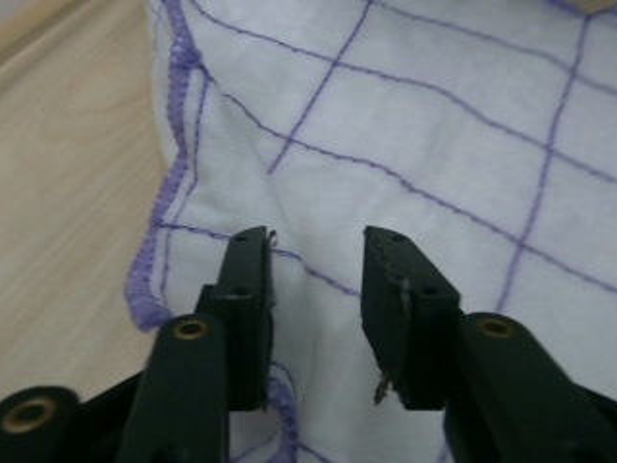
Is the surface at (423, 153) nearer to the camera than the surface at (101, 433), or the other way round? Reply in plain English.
I'd say the surface at (101, 433).
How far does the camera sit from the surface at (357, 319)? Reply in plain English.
About 0.128 m.
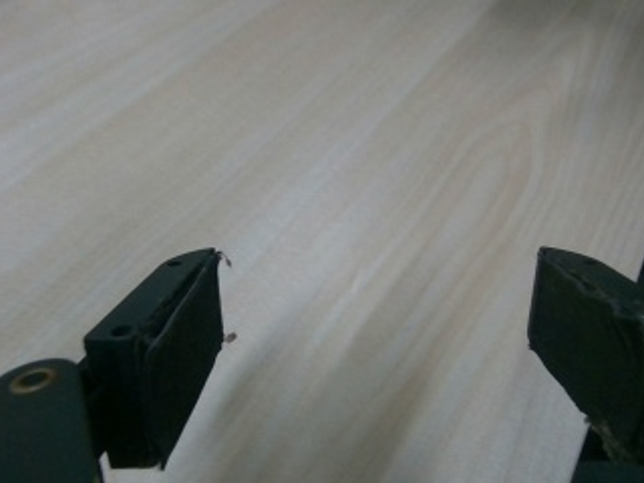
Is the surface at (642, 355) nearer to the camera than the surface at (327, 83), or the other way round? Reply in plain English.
I'd say the surface at (642, 355).
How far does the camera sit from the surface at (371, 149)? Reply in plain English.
About 0.168 m.
